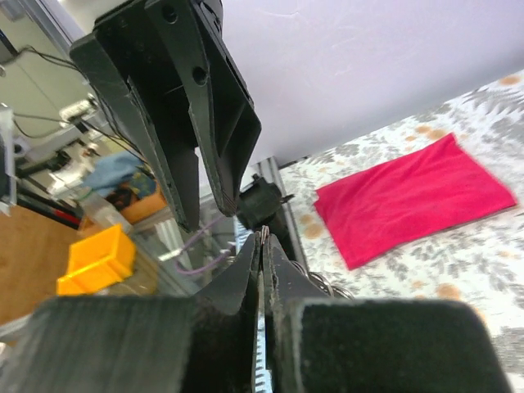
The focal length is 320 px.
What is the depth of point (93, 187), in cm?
100.2
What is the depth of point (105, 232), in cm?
78.2
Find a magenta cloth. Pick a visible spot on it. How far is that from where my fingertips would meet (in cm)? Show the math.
Where the fingertips would meet: pixel (263, 240), depth ~ 14.9 cm
Magenta cloth: pixel (422, 192), depth ~ 57.3 cm
Forward = object depth - fingertip depth = 57.3 - 14.9 = 42.4 cm
Right of the fingertips ~ 28.4 cm
Down from the fingertips ~ -3.2 cm
Straight-line distance = sqrt(forward**2 + right**2 + down**2) = sqrt(42.4**2 + 28.4**2 + (-3.2)**2) = 51.1 cm
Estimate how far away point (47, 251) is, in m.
2.066
